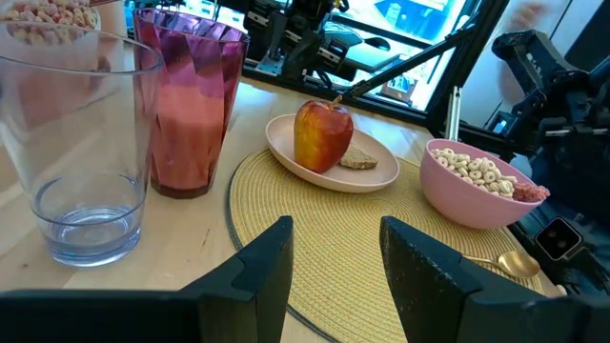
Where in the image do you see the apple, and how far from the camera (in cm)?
[322,136], 36.9 cm

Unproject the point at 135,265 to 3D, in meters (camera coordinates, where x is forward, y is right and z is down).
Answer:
(0.236, -0.133, 0.070)

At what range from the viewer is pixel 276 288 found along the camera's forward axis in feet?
0.248

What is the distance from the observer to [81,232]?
0.669ft

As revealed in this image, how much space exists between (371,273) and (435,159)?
7.58 inches

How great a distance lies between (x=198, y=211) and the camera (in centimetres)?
30.5

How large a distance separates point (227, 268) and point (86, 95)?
0.142 m

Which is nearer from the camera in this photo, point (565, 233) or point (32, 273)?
point (32, 273)

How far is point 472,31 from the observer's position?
64.7 centimetres

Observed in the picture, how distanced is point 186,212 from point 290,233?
0.233 metres

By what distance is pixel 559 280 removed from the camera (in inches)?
14.64

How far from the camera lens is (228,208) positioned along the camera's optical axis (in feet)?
1.047

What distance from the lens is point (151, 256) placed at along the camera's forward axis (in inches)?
9.68

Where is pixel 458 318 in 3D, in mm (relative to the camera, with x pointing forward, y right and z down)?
(60, 30, 28)

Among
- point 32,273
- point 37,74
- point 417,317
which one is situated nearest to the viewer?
point 417,317

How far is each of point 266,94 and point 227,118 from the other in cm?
37.5

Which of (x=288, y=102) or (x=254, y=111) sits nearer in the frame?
(x=254, y=111)

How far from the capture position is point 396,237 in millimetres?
90
